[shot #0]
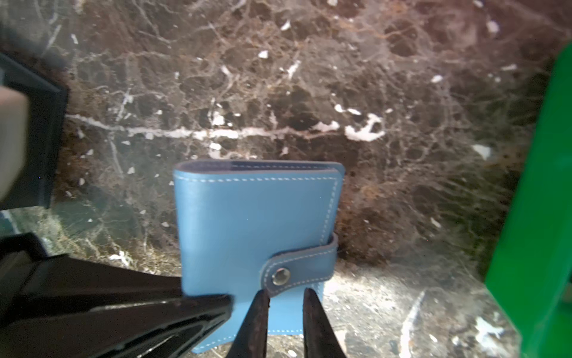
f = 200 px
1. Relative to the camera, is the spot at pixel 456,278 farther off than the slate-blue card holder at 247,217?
yes
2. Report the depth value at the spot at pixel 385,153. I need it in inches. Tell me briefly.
I'd estimate 4.5 in.
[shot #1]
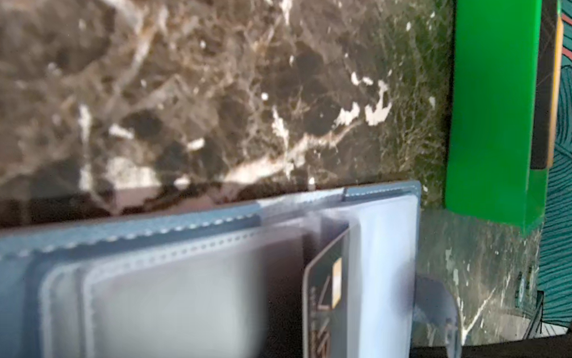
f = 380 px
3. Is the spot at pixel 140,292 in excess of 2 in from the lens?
yes
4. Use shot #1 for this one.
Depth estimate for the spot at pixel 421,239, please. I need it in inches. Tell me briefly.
Roughly 7.4 in.
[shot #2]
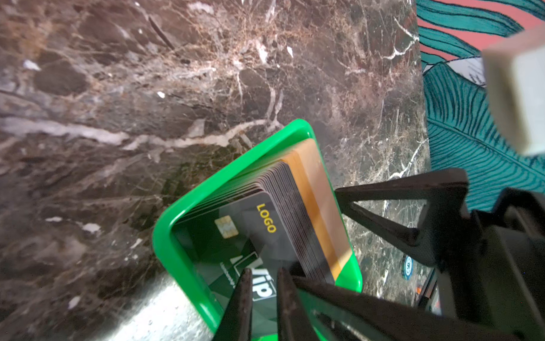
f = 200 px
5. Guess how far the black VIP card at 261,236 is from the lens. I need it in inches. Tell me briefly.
3.8 in from the camera.
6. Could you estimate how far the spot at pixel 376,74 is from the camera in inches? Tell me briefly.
I'd estimate 10.5 in.
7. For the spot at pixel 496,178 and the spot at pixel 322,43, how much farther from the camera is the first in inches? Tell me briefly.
Looks like 9.2 in.
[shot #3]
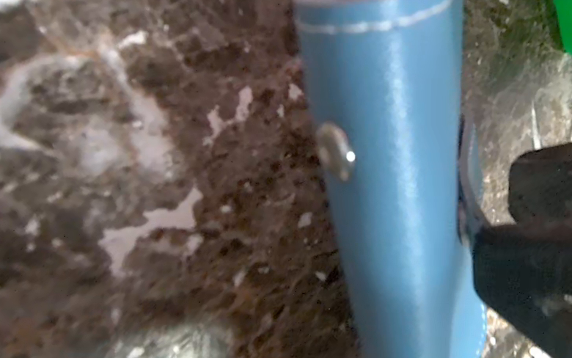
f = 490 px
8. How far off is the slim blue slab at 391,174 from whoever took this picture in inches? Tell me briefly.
2.1 in.
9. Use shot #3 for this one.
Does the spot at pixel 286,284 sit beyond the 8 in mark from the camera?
no
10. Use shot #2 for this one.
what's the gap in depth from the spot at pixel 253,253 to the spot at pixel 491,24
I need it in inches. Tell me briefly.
10.6 in, approximately.
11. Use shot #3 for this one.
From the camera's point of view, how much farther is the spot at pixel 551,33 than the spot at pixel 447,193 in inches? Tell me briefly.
My estimate is 4.0 in.
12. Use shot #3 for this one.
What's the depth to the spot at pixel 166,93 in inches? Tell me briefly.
I'd say 4.2 in.
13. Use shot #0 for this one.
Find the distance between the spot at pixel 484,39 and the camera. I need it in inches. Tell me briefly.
The depth is 3.8 in.
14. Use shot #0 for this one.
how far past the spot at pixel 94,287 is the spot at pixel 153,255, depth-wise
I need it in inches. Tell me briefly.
Depth difference is 3.6 in.
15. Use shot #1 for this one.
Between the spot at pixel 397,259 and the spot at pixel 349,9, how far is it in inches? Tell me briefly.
Approximately 3.4 in.
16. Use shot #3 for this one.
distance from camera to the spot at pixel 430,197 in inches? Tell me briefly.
Looks like 2.2 in.
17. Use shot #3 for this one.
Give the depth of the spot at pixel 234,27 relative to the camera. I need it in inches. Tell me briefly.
It's roughly 4.4 in from the lens.
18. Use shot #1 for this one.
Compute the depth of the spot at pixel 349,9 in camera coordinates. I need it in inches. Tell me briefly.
Looks like 5.0 in.
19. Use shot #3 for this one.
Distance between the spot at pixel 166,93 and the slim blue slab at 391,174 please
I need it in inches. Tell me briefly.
roughly 2.5 in
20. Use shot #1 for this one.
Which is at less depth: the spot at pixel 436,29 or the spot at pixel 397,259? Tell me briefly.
Going with the spot at pixel 397,259.
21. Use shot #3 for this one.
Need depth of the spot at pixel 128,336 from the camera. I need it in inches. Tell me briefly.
I'd say 4.2 in.
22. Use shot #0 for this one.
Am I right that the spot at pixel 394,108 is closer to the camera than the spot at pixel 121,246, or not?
yes
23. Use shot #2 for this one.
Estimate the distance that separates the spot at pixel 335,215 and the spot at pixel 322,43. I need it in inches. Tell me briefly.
It's about 6.1 in.
